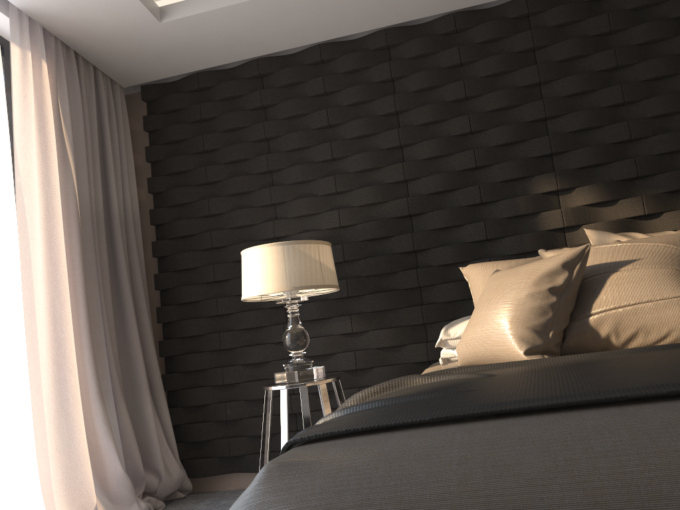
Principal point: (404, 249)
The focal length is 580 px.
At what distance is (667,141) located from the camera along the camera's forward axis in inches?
116

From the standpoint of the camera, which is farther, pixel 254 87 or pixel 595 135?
pixel 254 87

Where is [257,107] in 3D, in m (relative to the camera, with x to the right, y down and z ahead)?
(-0.88, -0.85, 3.49)

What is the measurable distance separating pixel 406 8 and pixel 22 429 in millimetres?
2737

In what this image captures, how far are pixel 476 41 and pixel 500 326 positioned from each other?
1907mm

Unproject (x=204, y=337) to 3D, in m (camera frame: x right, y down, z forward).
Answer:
(-1.17, 0.51, 3.41)

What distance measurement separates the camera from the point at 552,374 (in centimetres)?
141

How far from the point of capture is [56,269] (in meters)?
2.74

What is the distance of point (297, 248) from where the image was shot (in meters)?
2.63

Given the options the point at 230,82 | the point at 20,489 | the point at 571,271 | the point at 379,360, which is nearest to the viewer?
the point at 571,271

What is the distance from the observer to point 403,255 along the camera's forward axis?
3217mm

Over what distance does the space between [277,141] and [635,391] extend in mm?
2782

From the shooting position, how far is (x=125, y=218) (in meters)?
3.47

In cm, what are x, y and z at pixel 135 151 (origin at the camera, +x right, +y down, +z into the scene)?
(-171, -63, 373)

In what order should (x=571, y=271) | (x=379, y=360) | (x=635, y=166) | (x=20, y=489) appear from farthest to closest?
(x=379, y=360)
(x=635, y=166)
(x=20, y=489)
(x=571, y=271)

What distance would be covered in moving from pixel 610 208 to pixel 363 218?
4.34 feet

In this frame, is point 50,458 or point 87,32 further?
point 87,32

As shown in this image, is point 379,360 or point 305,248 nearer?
point 305,248

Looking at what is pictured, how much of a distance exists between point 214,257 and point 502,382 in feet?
8.22

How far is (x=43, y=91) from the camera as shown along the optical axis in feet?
9.36

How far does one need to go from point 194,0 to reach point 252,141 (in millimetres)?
813

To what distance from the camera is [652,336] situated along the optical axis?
75.0 inches

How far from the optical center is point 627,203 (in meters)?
2.98
